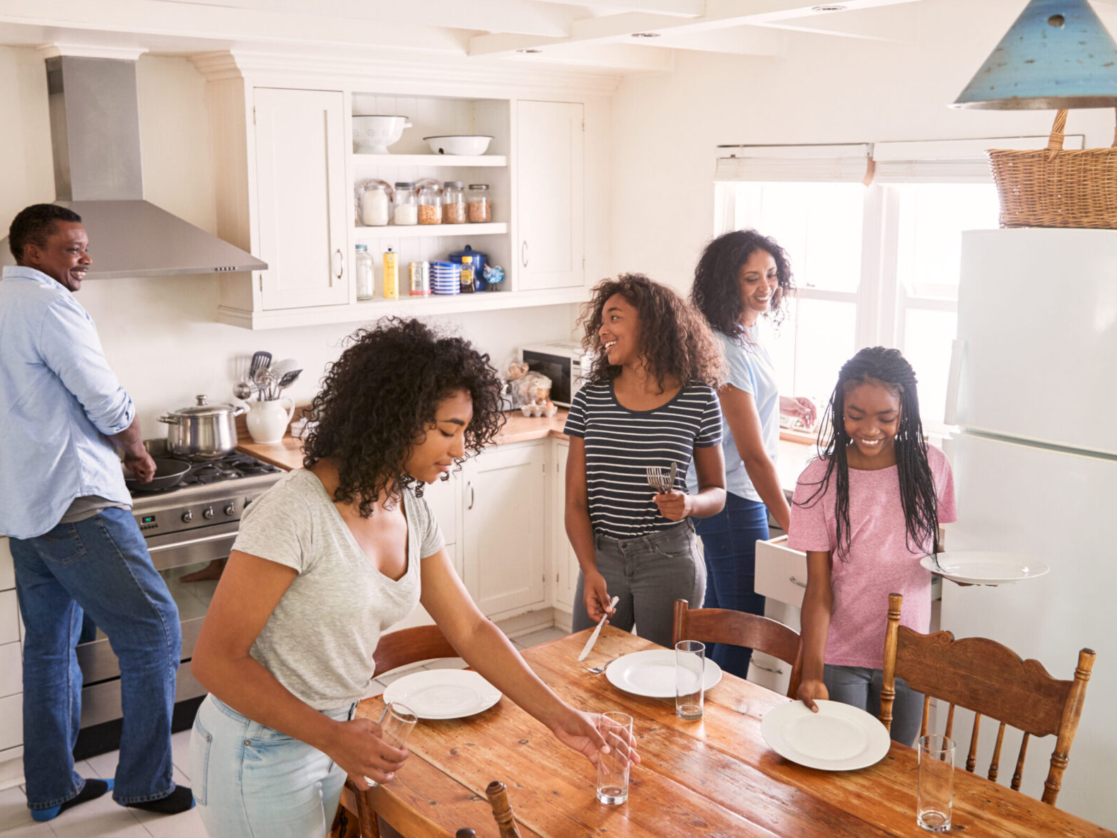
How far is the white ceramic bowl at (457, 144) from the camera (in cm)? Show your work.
Opposite edges: (422, 139), (492, 139)
True span ≈ 27.0 cm
Span in the image = 492 - 422 = 70 px
Focal length ≈ 1110 px
Depth = focal length × true span / span in the image = 1110 × 27.0 / 70 = 428.1 cm
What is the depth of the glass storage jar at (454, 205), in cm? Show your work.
Opposite edges: (451, 181), (454, 224)
True span ≈ 17.0 cm
Span in the image = √((454 - 451)² + (224 - 181)²) = 43 px
Depth = focal length × true span / span in the image = 1110 × 17.0 / 43 = 438.8 cm
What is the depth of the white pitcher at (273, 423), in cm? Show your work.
Opposite edges: (246, 420), (290, 420)
True span ≈ 16.7 cm
Span in the image = 290 - 246 = 44 px
Depth = focal length × true span / span in the image = 1110 × 16.7 / 44 = 421.3 cm
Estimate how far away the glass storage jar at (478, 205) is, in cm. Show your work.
Opposite edges: (477, 183), (479, 222)
True span ≈ 15.7 cm
Span in the image = √((479 - 477)² + (222 - 183)²) = 39 px
Depth = focal length × true span / span in the image = 1110 × 15.7 / 39 = 446.8 cm
